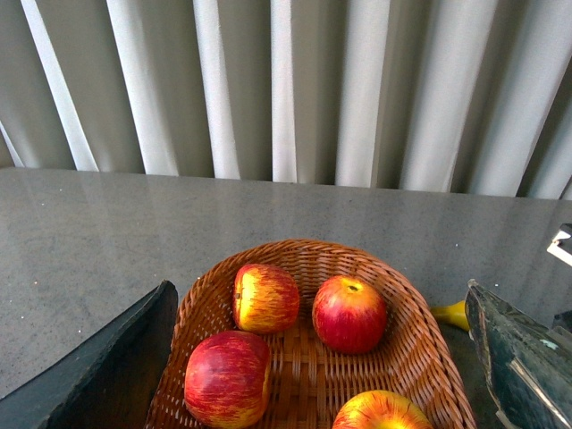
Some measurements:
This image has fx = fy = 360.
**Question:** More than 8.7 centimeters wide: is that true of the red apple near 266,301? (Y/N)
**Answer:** N

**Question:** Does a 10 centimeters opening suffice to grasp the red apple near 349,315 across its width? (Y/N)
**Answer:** Y

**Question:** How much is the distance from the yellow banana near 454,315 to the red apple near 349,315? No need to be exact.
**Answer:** About 15 centimeters, straight-line.

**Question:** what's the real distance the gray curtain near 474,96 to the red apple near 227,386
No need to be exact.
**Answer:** About 58 centimeters.

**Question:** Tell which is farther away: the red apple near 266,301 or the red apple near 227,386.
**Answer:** The red apple near 266,301 lies farther out.

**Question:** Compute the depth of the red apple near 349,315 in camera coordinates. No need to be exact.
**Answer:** The depth is 32 centimeters.

